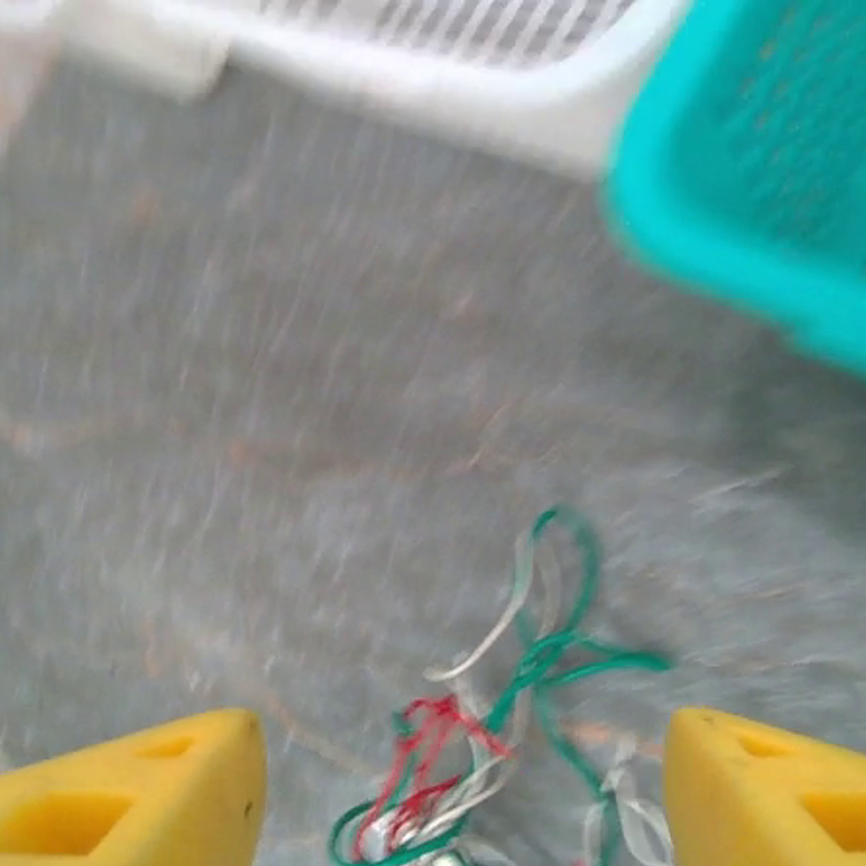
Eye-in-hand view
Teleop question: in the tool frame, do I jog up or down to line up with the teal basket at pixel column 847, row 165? It's up.
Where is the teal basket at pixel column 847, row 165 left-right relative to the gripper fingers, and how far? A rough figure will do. Best guess: 5 inches right.
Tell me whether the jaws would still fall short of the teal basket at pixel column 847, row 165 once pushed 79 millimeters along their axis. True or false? true
